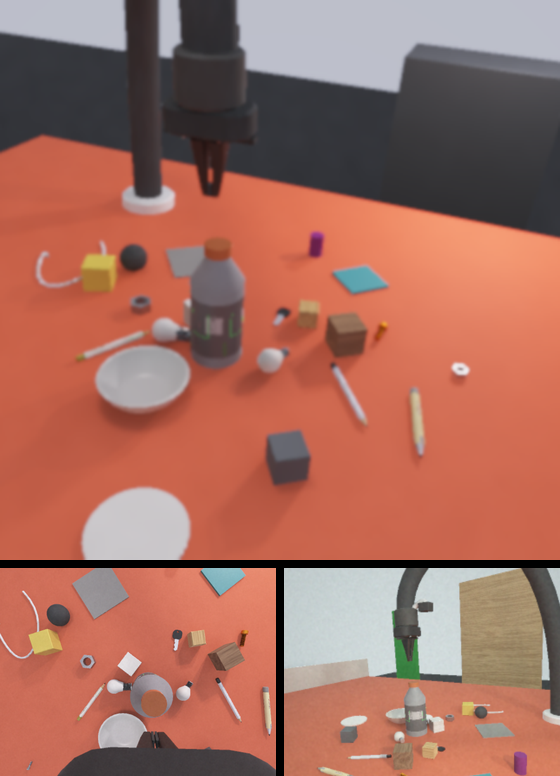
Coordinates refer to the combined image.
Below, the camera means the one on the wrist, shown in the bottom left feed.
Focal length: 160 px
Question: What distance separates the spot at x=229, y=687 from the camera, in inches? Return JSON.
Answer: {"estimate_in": 13.1}

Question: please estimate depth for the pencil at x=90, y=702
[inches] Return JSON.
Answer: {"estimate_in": 13.1}

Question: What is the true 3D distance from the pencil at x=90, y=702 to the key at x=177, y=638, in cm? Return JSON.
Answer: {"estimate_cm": 22.0}

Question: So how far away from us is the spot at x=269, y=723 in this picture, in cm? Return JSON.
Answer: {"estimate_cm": 32.5}

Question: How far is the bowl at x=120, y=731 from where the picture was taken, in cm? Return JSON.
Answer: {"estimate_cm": 33.7}

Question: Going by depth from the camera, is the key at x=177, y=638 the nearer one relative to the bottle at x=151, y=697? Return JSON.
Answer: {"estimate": false}

